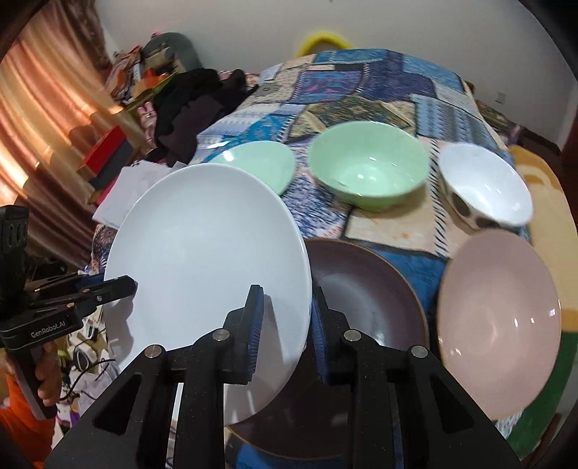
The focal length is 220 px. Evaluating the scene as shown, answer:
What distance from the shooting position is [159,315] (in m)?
0.15

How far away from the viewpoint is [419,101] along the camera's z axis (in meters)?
0.34

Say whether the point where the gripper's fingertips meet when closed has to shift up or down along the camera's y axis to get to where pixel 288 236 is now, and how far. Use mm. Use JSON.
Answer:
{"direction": "up", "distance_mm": 38}

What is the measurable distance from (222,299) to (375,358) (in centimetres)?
10.4

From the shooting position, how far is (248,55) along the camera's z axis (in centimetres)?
112.7

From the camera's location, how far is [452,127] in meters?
0.30

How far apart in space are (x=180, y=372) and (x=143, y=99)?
1683 millimetres

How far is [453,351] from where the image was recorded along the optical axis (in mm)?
123

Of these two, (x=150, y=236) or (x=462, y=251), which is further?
(x=150, y=236)

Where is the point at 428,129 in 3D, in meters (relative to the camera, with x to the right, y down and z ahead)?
(0.282, -0.212, 0.322)

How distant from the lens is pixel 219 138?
555mm

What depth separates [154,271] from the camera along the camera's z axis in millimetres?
166

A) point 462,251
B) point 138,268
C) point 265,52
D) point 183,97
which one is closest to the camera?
point 462,251

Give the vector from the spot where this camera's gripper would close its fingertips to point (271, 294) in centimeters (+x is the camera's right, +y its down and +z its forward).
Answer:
(-0.7, -0.6, -0.7)

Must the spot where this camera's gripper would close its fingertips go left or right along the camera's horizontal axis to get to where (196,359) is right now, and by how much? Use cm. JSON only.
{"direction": "left", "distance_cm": 3.0}

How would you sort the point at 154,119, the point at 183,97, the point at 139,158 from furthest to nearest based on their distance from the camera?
the point at 139,158 > the point at 154,119 > the point at 183,97

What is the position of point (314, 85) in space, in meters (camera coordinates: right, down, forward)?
(0.095, -0.453, 0.536)

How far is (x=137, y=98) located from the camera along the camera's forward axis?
1051 millimetres

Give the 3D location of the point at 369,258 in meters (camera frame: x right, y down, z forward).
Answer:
(0.073, 0.015, 0.178)

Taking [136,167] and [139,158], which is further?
[139,158]

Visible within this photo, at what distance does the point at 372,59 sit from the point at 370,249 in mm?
652

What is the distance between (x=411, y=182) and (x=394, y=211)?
0.124 ft

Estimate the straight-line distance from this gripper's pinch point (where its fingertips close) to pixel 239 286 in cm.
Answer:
3.0

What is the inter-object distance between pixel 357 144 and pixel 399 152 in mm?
59

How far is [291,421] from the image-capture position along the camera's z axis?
5.15 inches

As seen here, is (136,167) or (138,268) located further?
(136,167)

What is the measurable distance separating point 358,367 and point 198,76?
0.88m
